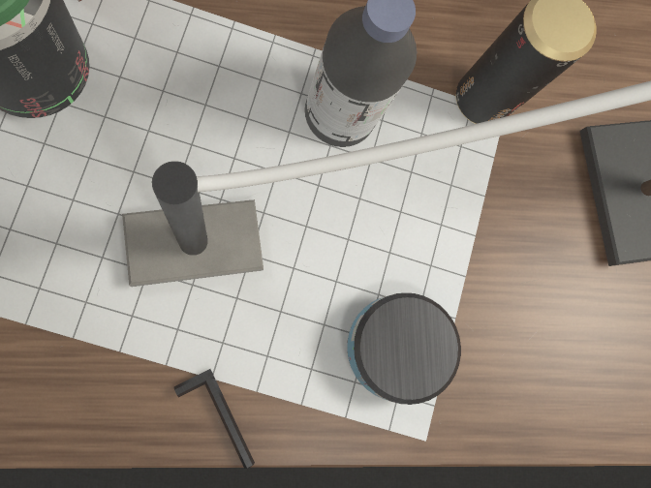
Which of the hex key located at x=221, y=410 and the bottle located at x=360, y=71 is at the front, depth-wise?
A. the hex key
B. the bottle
B. the bottle
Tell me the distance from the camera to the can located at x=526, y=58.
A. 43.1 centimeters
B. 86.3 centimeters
A. 43.1 centimeters
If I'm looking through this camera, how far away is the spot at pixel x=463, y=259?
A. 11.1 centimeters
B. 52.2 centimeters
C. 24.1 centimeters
B. 52.2 centimeters
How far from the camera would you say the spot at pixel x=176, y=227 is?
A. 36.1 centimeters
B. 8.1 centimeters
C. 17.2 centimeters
A. 36.1 centimeters
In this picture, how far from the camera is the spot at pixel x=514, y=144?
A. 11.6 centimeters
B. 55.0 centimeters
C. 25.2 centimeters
B. 55.0 centimeters
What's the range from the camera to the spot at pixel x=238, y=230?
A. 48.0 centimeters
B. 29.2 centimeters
A. 48.0 centimeters
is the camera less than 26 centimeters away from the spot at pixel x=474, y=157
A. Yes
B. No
B. No
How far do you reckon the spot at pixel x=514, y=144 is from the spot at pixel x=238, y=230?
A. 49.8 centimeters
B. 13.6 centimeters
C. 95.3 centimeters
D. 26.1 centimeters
D. 26.1 centimeters
